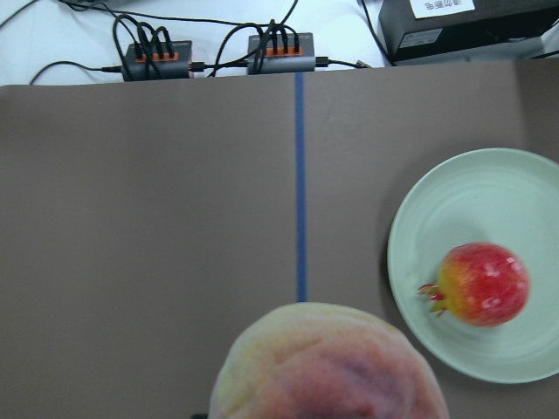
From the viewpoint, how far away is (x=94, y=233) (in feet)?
1.22

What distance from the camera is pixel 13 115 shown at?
38.4cm

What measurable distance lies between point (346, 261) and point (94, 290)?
237 mm

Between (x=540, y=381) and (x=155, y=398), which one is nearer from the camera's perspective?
(x=155, y=398)

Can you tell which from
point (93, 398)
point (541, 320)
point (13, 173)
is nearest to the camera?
point (93, 398)

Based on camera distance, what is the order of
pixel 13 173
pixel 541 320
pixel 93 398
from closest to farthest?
1. pixel 93 398
2. pixel 13 173
3. pixel 541 320

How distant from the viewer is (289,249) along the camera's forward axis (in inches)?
15.34

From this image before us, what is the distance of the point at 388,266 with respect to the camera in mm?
402

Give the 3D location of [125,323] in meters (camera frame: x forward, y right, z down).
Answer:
(0.363, -0.139, 0.104)

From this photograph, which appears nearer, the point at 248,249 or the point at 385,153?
the point at 248,249

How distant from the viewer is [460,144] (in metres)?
0.43

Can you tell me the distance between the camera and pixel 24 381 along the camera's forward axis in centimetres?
34.9

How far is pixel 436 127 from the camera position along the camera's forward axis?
0.43 metres

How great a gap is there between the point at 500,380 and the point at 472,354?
0.03m

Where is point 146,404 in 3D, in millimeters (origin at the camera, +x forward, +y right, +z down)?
(349, -116, 171)

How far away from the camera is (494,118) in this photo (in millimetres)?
440

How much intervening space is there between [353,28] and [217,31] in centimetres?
17.9

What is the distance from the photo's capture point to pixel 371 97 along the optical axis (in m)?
0.43

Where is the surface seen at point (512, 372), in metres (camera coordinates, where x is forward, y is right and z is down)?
(0.389, 0.225, 0.159)

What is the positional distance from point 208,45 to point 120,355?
38.4cm

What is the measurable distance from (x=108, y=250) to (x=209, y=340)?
0.407 feet

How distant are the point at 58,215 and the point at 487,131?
44.5cm

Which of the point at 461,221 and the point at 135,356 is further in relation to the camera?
the point at 461,221
